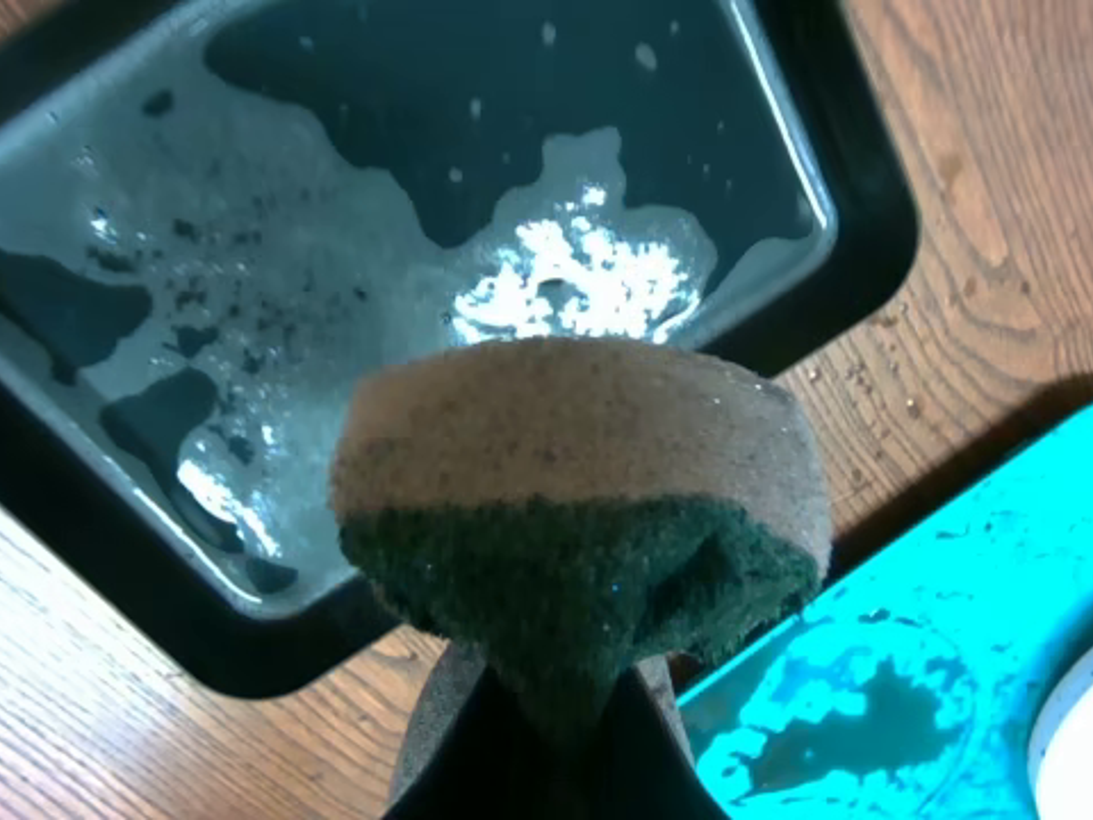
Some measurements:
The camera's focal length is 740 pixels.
Which has the lower depth value, the sponge or the wet black tray?
(A) the sponge
(B) the wet black tray
-> A
To grasp the sponge, what opening width is needed?
(A) 2.1 inches
(B) 3.1 inches
(C) 4.6 inches
(D) 1.4 inches
-> A
